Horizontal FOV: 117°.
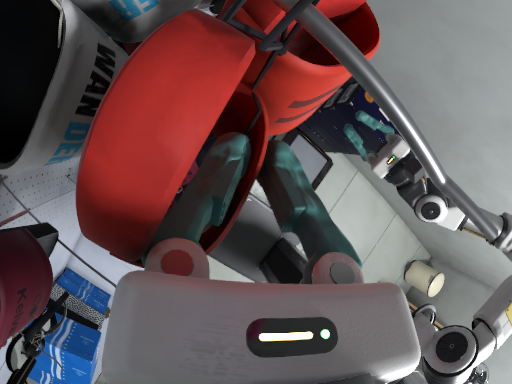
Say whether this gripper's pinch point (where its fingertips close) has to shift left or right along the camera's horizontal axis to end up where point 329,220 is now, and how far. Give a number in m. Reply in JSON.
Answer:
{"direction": "right", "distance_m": 0.030}

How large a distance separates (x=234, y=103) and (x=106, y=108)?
0.088 metres

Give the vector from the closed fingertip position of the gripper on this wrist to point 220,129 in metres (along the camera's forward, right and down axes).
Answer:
(0.032, -0.021, -0.021)

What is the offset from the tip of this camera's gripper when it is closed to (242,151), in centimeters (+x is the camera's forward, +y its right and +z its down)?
(-1.6, -0.4, 0.1)

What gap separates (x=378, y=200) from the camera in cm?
183.2

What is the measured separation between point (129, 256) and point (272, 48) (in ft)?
0.201

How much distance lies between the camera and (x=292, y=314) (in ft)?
0.151

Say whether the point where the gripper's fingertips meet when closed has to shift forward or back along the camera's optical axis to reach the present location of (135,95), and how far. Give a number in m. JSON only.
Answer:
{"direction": "back", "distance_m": 0.085}

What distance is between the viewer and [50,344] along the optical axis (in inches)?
24.19

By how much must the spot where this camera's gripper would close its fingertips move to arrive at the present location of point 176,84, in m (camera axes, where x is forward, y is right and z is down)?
(-0.082, -0.012, 0.000)

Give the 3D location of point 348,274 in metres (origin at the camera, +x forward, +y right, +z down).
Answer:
(0.073, 0.029, 0.026)

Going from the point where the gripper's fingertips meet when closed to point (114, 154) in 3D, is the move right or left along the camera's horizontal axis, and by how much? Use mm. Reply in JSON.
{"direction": "left", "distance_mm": 23}

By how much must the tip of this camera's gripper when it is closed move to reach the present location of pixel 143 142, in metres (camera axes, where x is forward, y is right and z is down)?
(-0.082, -0.017, 0.010)

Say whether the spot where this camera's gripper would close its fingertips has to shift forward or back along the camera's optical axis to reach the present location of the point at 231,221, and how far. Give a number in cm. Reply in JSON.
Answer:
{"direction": "back", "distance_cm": 2.2}

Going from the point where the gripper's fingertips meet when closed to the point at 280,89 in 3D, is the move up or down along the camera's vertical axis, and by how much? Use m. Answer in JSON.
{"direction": "up", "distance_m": 0.024}

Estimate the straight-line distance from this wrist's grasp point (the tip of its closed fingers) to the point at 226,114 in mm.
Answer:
31

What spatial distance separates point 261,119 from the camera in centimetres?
10.4

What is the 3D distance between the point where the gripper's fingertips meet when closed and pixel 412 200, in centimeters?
36.6

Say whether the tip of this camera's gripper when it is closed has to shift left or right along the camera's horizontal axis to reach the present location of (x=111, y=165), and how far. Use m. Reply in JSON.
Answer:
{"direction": "left", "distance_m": 0.024}

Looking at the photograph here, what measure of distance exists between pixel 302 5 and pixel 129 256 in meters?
0.069
